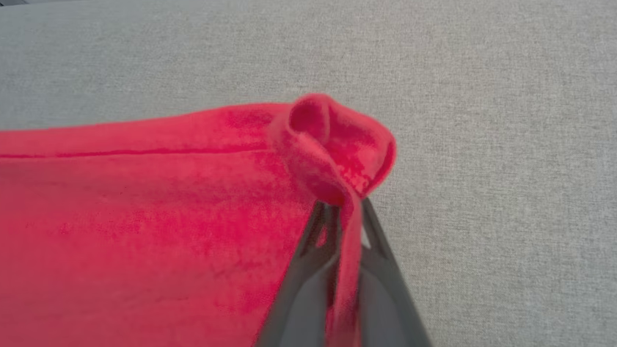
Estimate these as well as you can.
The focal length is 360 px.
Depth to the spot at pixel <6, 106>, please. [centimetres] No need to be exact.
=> 30 centimetres
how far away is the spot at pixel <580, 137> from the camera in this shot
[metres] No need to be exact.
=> 0.22 metres
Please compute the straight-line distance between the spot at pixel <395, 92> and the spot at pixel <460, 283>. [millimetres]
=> 130 millimetres
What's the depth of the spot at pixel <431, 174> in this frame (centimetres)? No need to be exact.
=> 22 centimetres
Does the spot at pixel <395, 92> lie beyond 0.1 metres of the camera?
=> yes
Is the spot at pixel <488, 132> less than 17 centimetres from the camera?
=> no
